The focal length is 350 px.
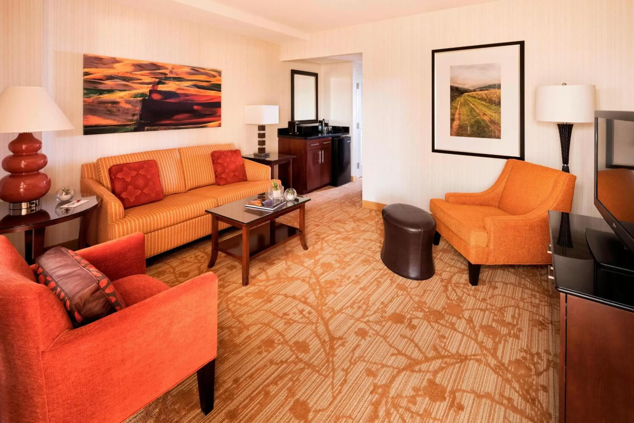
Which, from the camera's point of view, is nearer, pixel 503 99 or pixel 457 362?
pixel 457 362

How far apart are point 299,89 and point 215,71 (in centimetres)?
211

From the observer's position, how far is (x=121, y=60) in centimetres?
384

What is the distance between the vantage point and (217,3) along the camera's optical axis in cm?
404

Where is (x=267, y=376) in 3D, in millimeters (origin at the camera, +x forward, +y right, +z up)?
(1925, -273, -903)

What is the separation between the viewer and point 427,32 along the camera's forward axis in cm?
439

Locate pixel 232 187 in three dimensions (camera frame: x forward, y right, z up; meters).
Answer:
(4.39, -1.06, 0.30)

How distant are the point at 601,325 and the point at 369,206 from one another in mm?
4065

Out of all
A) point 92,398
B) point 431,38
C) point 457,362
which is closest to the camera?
point 92,398

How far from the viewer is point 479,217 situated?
10.5 ft

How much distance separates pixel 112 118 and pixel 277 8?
2.28 metres

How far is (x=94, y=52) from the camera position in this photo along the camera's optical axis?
3639 mm

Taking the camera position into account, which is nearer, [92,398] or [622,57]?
[92,398]

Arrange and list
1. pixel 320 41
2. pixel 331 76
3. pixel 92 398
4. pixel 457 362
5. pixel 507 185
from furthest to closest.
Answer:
pixel 331 76
pixel 320 41
pixel 507 185
pixel 457 362
pixel 92 398

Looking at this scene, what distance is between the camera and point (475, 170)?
4289 mm

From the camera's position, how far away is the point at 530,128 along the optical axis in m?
3.83

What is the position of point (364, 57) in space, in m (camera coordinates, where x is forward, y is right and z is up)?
(4.98, 0.68, 2.18)

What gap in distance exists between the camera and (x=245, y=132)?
5.56 meters

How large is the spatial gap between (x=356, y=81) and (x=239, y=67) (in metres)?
2.71

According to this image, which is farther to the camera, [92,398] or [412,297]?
[412,297]

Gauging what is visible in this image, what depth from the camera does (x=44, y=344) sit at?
1119 mm

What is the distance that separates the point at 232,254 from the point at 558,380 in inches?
96.1

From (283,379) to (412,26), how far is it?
4405 mm
